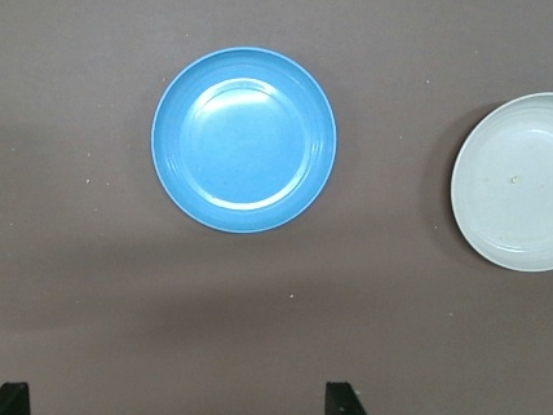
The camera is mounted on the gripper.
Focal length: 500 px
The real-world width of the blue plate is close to 20 centimeters.
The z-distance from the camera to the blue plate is 55 centimeters.
